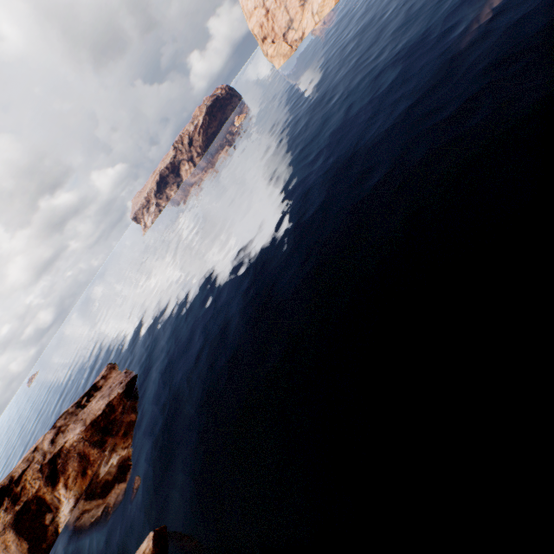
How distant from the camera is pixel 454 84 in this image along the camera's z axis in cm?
2569

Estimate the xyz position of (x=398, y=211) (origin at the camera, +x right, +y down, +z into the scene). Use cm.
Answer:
(990, -532, 2255)

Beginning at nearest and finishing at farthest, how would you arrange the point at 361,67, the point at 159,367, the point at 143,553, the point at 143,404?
the point at 143,553
the point at 143,404
the point at 159,367
the point at 361,67

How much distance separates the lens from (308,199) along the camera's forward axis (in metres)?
35.2

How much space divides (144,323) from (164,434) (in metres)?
36.0

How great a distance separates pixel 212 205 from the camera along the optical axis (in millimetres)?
73500

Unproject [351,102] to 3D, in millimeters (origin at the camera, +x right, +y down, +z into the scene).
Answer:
(11074, -25798, 40969)

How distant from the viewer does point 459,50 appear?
91.7 ft

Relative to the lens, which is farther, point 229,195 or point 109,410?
point 229,195

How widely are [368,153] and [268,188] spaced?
21259mm

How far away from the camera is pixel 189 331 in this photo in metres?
41.4

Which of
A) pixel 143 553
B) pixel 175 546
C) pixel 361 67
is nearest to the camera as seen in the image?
pixel 143 553

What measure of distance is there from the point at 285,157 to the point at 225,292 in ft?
90.6

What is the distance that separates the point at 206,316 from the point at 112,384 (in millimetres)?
26277

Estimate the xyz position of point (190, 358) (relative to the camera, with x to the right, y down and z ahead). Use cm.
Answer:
(-1148, 1080, 3656)

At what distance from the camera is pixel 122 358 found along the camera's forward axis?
199 feet

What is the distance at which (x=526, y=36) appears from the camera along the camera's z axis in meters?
22.1

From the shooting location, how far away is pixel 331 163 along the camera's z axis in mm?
35688

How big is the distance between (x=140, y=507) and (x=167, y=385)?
508 inches

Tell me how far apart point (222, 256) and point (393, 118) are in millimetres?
31177

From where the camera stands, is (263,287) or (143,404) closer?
(263,287)

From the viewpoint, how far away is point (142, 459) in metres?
32.1

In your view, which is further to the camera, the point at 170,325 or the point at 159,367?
the point at 170,325
